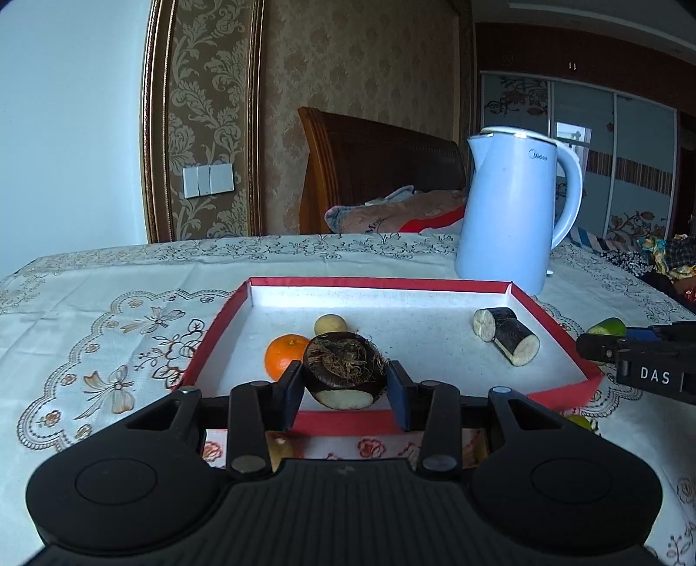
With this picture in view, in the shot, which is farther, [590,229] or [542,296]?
[590,229]

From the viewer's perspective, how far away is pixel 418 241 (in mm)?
637

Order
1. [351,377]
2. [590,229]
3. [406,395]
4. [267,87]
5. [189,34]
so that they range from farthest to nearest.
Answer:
[590,229]
[267,87]
[189,34]
[351,377]
[406,395]

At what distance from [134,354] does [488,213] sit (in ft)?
1.513

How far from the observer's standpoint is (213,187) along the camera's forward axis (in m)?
0.911

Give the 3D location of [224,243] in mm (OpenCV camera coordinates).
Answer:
(-230, -89, 591)

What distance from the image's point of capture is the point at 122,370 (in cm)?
23.8

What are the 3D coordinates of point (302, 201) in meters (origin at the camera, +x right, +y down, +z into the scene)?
(-0.168, -0.352, 1.267)

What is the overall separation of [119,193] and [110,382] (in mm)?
725

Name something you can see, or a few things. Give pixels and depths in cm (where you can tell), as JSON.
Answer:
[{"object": "small tan round fruit", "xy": [331, 325]}, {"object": "red tray", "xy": [339, 423], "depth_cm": 18.9}, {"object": "pale blue electric kettle", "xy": [513, 209], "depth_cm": 39.1}, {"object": "green fruit", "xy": [581, 421]}]

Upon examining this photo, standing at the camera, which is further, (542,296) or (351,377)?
(542,296)

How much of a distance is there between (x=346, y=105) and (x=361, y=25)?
0.490 m

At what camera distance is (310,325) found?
0.330m

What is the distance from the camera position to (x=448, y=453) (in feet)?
0.208

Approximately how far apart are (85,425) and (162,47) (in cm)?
93.1

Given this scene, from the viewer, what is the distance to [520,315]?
0.339 metres

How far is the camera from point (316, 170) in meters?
1.188

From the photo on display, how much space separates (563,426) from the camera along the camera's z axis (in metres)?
0.066
